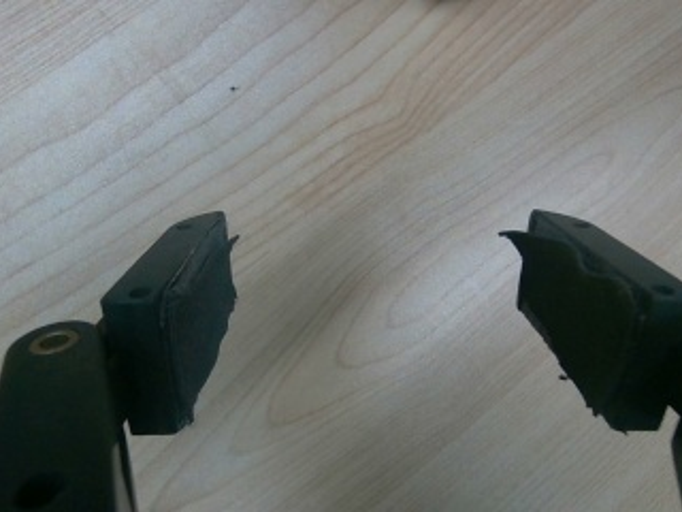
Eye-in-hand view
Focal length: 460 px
Query: Of the two, the surface at (45, 58) and the surface at (565, 139), which is closest to the camera?
Result: The surface at (45, 58)
Query: Need depth of the surface at (75, 82) from the camera. Use cm.
Result: 15.0 cm
Query: What's the distance from my viewpoint to the surface at (459, 218)? Use cm.
Result: 16.6 cm
Query: Work out how far the surface at (286, 171) is from the camera's viewpoint. Use cm.
Result: 15.8 cm
Query: Give me the depth of the surface at (512, 173). Use cm.
Result: 16.9 cm
Query: How much distance separates the camera from the surface at (190, 30)? Use cm.
Result: 15.5 cm
Query: how far away is the surface at (512, 173) from the surface at (286, 171)
Use cm.
Result: 8.2 cm
